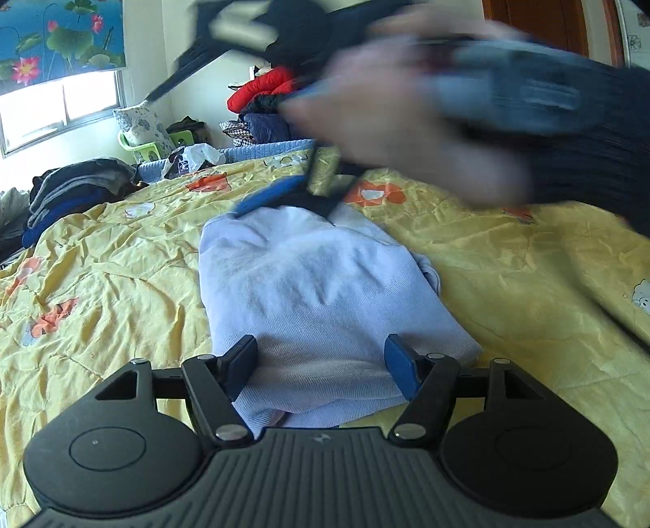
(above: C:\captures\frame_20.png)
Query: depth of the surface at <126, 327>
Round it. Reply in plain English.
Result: 0.22 m from the camera.
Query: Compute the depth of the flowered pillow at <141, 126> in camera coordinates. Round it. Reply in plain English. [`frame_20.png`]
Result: That's 1.63 m.
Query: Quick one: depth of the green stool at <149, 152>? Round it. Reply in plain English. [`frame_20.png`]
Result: Estimated at 1.67 m.
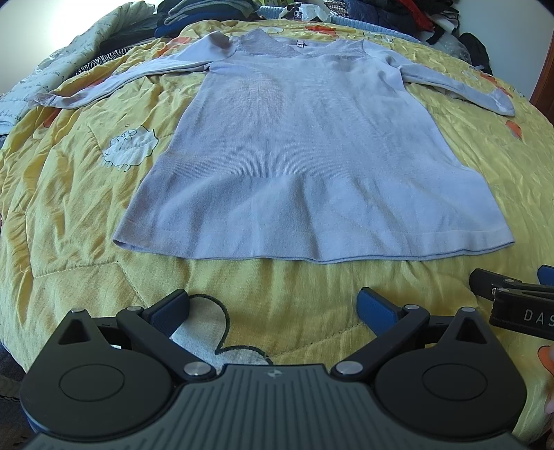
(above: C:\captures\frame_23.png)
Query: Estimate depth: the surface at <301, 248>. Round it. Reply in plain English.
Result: About 0.15 m.
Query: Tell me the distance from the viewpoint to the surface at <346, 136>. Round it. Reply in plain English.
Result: It's about 0.22 m away.
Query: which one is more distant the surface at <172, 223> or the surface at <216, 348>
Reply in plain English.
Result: It's the surface at <172, 223>.
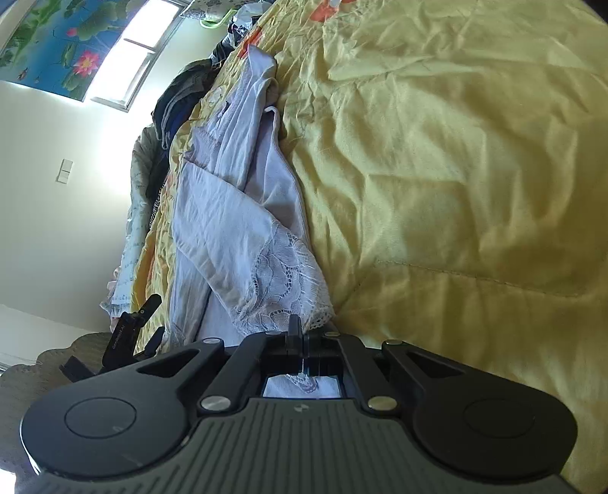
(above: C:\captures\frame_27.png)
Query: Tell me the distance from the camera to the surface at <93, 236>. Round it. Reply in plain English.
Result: I'd say 1.70 m.
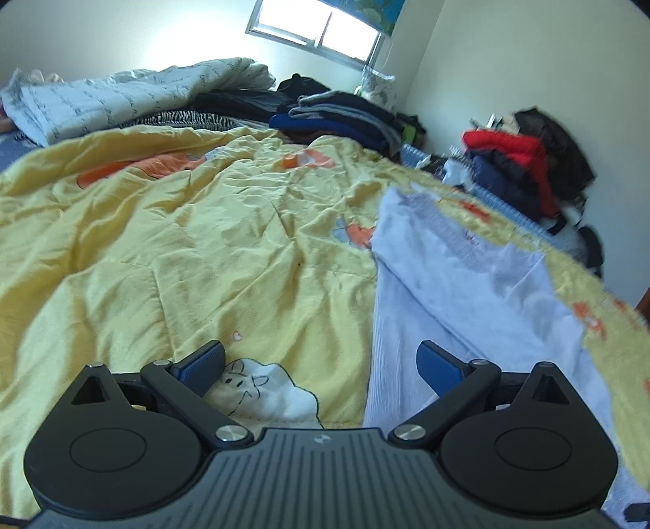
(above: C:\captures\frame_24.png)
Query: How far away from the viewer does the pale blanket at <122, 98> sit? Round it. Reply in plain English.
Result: 0.50 m.
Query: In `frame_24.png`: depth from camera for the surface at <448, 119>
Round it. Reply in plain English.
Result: 2.21 m.
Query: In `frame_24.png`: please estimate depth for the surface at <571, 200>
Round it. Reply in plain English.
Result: 1.33 m.
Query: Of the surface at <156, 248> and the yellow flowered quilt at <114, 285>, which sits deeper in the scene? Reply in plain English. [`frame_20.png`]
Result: Probably the surface at <156, 248>.
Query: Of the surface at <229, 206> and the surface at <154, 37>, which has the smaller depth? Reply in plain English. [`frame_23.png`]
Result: The surface at <229, 206>, by the look of it.
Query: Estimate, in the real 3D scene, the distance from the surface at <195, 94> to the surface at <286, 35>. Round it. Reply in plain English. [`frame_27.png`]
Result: Roughly 0.45 m.
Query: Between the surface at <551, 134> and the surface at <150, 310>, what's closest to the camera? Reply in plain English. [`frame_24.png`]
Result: The surface at <150, 310>, it seems.
